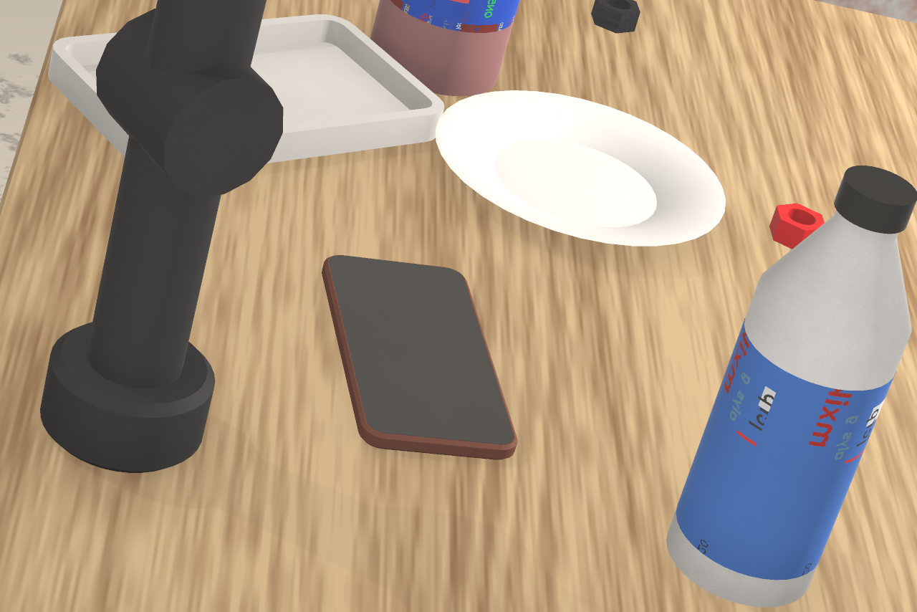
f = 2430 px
1. How far is the bottle @ column 799, row 401 to the plate @ column 580, row 168?
Just about 36.9 cm.
2. Which is nearer to the camera, would you say: the bottle @ column 799, row 401 or the nut @ column 616, row 15?
The bottle, by the look of it.
3. Along the viewing direction, how far away is the plate @ column 580, row 168?
It's 131.2 cm away.
4. How far is the surface at column 374, row 280 from me, looking through this camera?
Around 115.2 cm.
5. Give me the depth of the surface at column 861, row 553.
Approximately 107.3 cm.
6. i need the depth for the surface at column 18, row 379
About 103.0 cm from the camera.
